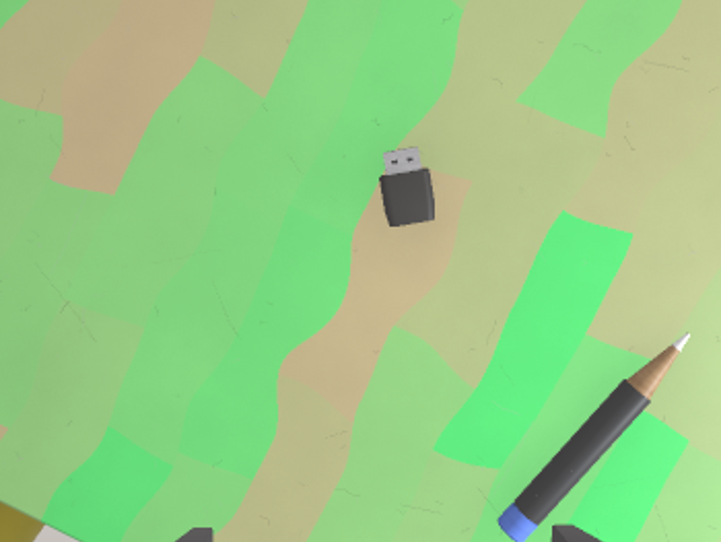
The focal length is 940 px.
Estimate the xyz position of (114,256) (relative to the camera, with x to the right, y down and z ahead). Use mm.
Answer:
(-101, -6, 380)

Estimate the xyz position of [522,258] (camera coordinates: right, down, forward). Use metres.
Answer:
(0.065, -0.005, 0.383)

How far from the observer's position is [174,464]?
39.6 centimetres

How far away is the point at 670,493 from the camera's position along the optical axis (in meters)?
0.402

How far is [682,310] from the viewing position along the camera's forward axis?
0.388m

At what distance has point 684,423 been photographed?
1.301ft

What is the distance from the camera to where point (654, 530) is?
15.93 inches

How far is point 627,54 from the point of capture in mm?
369

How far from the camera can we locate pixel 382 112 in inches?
14.62

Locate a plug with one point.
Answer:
(406, 188)

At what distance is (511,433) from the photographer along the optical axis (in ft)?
1.300

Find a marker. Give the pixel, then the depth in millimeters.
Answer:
[586,446], 384 millimeters
